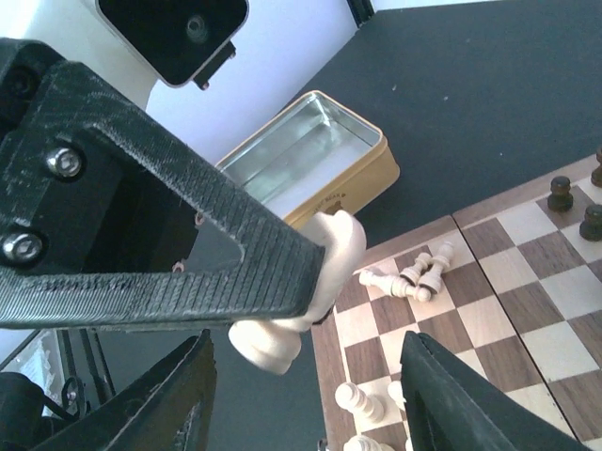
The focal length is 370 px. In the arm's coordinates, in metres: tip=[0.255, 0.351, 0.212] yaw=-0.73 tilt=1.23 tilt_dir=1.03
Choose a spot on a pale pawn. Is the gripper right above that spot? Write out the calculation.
Pale pawn: at (350, 396)
Spot straight below the gripper: (307, 354)
Gap right in the image ~ -0.039 m (measured in the arm's xy plane; from this camera angle, the point appears right of the landing spot)
Gap up in the image ~ 0.031 m (measured in the arm's xy plane; from this camera angle, the point appears below the landing spot)
Image right, in the arm's axes = (cos(yaw), sin(yaw)) = (cos(-0.73), sin(-0.73)) = (0.745, -0.667)
Image up, in the arm's axes = (-sin(yaw), cos(yaw)) = (0.667, 0.745)
Move = gap right * image right + gap up * image up = -0.039 * (0.745, -0.667) + 0.031 * (0.667, 0.745) = (-0.008, 0.049) m
New position = tip + move = (0.255, 0.351) + (-0.008, 0.049) = (0.247, 0.400) m
Length of the move = sqrt((-0.008)**2 + 0.049**2) = 0.050 m
Lined up (within 0.02 m)? 0.050 >= 0.02, so no
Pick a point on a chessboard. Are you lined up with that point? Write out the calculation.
Chessboard: at (514, 310)
Spot straight below the gripper: (307, 354)
Gap right in the image ~ 0.065 m
Gap up in the image ~ 0.083 m
Image right, in the arm's axes = (cos(yaw), sin(yaw)) = (cos(-0.73), sin(-0.73)) = (0.745, -0.667)
Image up, in the arm's axes = (-sin(yaw), cos(yaw)) = (0.667, 0.745)
Move = gap right * image right + gap up * image up = 0.065 * (0.745, -0.667) + 0.083 * (0.667, 0.745) = (0.104, 0.018) m
New position = tip + move = (0.255, 0.351) + (0.104, 0.018) = (0.359, 0.369) m
Length of the move = sqrt(0.104**2 + 0.018**2) = 0.106 m
Lined up (within 0.02 m)? 0.106 >= 0.02, so no
